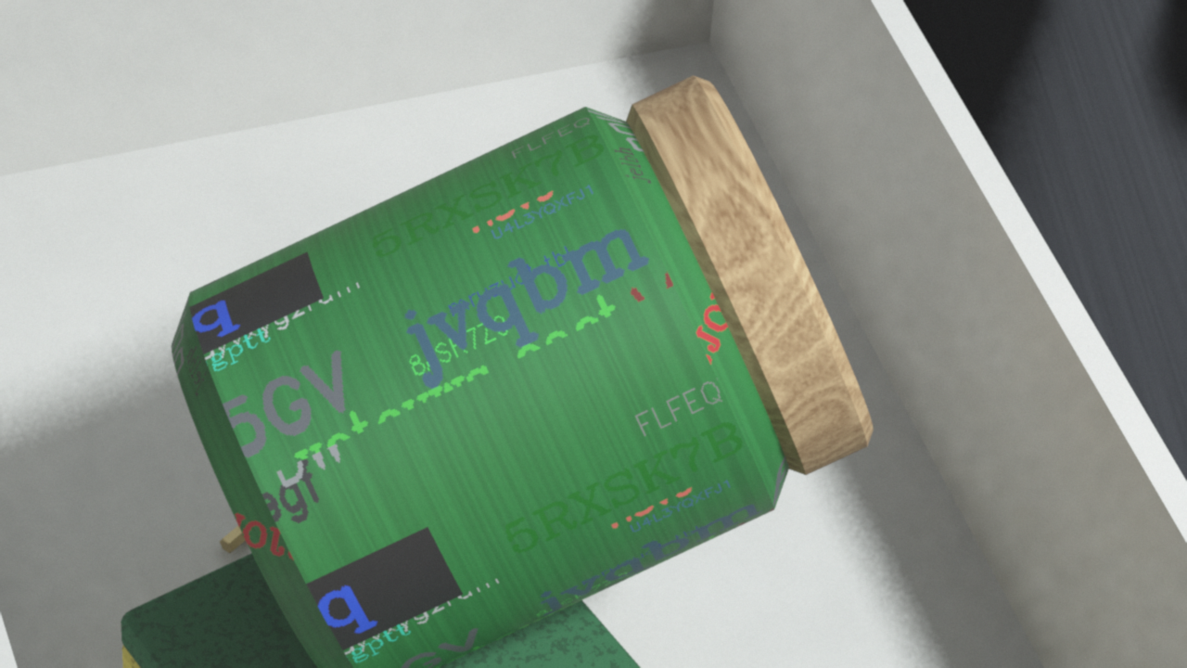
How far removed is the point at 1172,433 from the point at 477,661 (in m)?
0.171

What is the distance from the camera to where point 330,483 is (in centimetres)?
59.3

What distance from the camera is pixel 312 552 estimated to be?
1.951 ft

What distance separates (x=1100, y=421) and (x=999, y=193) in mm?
52

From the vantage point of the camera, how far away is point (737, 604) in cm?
71.2

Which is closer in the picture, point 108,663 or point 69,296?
point 108,663

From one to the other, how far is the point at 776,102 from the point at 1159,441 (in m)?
0.163

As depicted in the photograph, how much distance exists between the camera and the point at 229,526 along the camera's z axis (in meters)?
0.718

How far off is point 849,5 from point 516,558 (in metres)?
0.174

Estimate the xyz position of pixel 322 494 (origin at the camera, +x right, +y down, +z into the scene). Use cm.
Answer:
(-4.2, 2.5, 59.3)

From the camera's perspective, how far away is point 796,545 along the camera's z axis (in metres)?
0.723

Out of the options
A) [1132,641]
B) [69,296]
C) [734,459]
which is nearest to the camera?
[734,459]

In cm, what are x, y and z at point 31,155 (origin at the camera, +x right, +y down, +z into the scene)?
(-11.3, -3.6, 77.8)

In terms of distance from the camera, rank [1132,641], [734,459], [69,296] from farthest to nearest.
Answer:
1. [69,296]
2. [1132,641]
3. [734,459]

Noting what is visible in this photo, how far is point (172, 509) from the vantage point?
0.720 meters

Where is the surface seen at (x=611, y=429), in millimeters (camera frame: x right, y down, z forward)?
(3, 15, 595)

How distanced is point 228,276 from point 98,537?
108 millimetres

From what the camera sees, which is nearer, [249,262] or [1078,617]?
[1078,617]

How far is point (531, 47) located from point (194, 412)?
0.217 meters

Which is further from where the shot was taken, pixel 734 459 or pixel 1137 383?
pixel 1137 383

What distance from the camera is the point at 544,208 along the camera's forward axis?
0.601 m

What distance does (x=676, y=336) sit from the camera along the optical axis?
0.593 metres

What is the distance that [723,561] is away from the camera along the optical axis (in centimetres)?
71.9
